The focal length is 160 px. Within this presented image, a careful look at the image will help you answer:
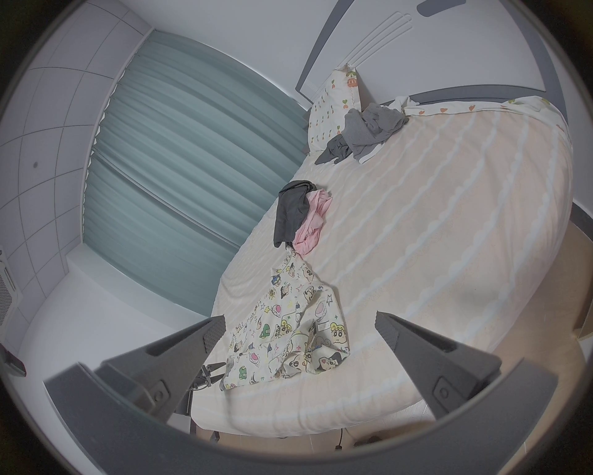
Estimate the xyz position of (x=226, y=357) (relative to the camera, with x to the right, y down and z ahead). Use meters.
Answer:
(-0.314, 0.541, 0.585)

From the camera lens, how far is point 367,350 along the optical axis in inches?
8.38

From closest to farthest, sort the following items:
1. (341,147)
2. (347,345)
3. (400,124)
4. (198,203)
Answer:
1. (347,345)
2. (400,124)
3. (341,147)
4. (198,203)

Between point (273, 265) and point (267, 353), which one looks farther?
point (273, 265)

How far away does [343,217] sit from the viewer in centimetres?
45.6

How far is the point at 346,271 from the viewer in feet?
1.131

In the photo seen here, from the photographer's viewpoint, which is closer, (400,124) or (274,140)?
(400,124)

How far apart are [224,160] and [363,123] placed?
55.86 inches

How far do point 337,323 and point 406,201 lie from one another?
290 mm

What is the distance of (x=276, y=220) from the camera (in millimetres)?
594

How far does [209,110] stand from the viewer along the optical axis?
1.175 m

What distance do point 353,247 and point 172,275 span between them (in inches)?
98.11

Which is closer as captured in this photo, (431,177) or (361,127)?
(431,177)

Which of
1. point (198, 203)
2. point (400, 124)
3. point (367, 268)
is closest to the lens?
point (367, 268)

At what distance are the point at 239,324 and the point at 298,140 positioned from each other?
166.8 cm

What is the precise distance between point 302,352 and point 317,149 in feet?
3.679

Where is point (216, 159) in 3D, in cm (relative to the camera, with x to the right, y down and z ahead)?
(-81.0, -78.9, 141.3)

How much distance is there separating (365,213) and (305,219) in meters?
0.203

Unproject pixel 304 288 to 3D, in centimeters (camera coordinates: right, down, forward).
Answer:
(2.2, 12.7, 38.6)

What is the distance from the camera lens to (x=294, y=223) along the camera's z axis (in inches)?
21.49

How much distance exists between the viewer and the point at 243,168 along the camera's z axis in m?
1.512

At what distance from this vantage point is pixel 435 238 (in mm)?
212

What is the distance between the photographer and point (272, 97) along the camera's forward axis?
1.257 m
